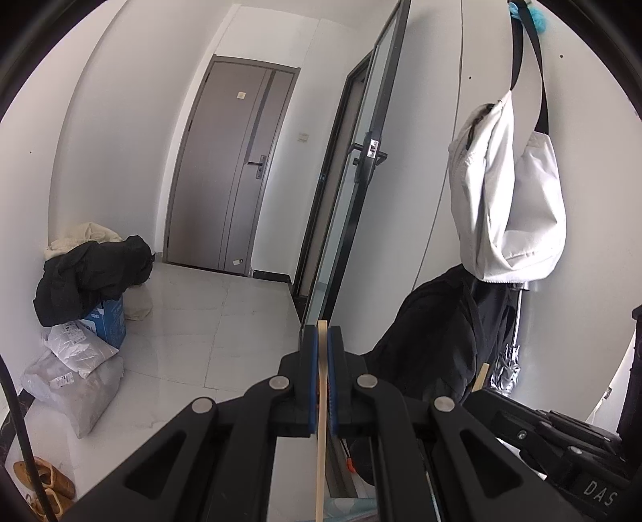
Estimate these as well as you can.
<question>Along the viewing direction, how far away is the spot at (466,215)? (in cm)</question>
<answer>Looks like 26.3 cm.</answer>
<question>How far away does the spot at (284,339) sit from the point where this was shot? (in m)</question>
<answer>It's about 1.411 m away.</answer>
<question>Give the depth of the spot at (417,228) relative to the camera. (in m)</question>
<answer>The spot at (417,228) sits about 0.640 m away.</answer>
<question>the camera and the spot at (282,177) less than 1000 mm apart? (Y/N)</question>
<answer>N</answer>
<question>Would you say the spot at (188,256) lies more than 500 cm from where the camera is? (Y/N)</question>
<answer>N</answer>
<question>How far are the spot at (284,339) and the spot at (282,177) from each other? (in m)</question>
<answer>~1.388 m</answer>
